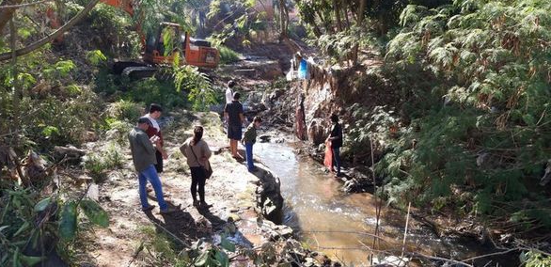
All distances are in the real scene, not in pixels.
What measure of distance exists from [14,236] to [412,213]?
6785 millimetres

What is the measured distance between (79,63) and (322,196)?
8181mm

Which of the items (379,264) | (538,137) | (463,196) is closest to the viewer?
(379,264)

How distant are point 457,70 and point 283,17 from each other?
331 inches

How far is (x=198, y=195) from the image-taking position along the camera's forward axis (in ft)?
22.7

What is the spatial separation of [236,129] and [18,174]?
4424mm

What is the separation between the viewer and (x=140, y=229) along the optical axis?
5.65 metres

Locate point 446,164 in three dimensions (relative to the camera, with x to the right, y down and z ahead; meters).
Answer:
(2.72, 0.49, 6.87)

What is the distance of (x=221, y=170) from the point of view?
850 centimetres

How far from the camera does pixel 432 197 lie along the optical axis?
23.9 feet

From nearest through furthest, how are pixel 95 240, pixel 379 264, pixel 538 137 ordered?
pixel 379 264 < pixel 95 240 < pixel 538 137

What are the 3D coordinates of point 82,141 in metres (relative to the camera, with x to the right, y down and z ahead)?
(-3.94, 0.16, 8.81)

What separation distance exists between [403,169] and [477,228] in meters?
1.67

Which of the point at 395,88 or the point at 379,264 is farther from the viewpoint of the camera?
the point at 395,88

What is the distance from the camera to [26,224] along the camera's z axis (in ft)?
12.0

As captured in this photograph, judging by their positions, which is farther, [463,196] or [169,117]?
[169,117]

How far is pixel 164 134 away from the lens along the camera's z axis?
35.1ft

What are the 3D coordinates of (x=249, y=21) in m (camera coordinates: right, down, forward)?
(-1.81, -7.84, 30.15)

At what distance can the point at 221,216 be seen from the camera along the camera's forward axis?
256 inches

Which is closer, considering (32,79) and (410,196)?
(32,79)

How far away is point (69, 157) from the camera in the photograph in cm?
758

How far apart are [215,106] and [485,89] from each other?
36.5 ft

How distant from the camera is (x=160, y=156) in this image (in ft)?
23.2
